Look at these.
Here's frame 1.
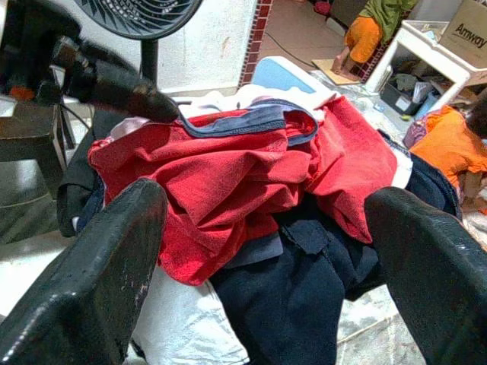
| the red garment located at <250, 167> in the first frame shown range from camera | 23.1 cm. |
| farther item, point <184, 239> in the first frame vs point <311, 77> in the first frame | Point <311, 77> in the first frame. |
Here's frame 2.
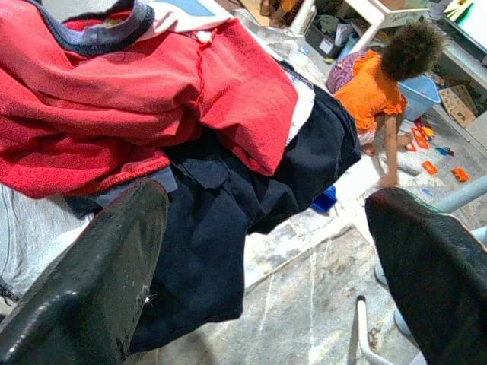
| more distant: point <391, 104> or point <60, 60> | Point <391, 104>. |
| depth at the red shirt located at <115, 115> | 20.3 cm. |
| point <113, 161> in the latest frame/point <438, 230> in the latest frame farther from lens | Point <113, 161> in the latest frame. |
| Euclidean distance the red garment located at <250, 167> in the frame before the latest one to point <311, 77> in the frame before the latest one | 31.2 cm. |
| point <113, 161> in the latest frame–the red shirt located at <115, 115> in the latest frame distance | 3.5 cm. |
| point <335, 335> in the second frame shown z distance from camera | 89.1 cm. |
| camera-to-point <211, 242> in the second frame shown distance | 29.2 cm. |
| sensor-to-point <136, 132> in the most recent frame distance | 21.8 cm. |
